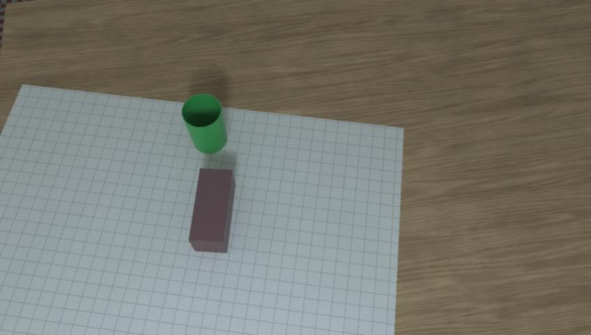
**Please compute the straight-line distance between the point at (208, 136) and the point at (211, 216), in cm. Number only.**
12.9

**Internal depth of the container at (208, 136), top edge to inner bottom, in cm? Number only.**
8.2

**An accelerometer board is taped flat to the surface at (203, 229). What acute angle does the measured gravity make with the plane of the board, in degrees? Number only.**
90

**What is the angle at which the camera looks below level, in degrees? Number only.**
64

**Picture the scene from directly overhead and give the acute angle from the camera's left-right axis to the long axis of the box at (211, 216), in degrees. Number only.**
86

